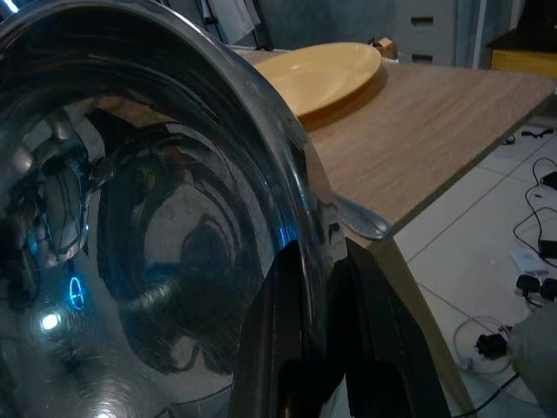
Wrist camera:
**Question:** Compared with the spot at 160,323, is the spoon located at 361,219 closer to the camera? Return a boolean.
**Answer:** False

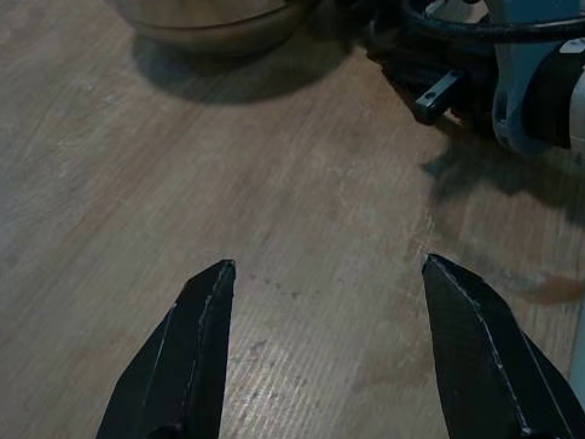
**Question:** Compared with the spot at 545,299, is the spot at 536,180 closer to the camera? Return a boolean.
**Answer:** False

